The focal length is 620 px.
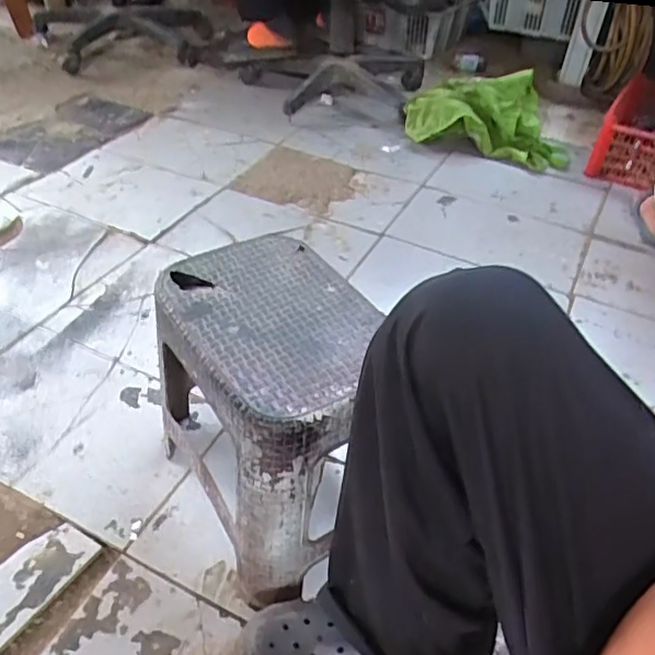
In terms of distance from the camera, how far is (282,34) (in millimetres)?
1594

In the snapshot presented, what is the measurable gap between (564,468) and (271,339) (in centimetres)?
34.1

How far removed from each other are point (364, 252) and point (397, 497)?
2.924 feet

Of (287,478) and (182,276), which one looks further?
(182,276)

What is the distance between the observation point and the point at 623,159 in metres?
1.608

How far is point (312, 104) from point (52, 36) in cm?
99.0

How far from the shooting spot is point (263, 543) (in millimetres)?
644

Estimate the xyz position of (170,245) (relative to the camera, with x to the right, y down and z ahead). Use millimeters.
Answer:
(-308, -160, 1204)

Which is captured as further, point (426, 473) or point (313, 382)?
point (313, 382)

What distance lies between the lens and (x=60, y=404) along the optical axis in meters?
0.926

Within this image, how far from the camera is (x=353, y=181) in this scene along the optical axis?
1487 millimetres

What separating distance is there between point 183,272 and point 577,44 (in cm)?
185.4

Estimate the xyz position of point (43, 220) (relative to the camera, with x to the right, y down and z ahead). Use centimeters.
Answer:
(-59.2, -22.2, 128.1)

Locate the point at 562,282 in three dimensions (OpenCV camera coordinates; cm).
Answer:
(48.0, -9.3, 125.6)

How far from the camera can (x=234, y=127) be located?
1.606 meters

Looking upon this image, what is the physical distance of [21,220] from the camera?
4.227ft

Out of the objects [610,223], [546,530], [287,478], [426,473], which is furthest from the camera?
[610,223]

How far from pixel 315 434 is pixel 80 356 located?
57.4cm

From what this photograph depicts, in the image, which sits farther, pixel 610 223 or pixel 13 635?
pixel 610 223

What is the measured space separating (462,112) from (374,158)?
0.280 m

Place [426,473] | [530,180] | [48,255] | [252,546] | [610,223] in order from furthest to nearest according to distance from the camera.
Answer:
[530,180] → [610,223] → [48,255] → [252,546] → [426,473]

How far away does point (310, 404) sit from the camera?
56.3cm

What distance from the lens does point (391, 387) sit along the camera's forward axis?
14.48 inches
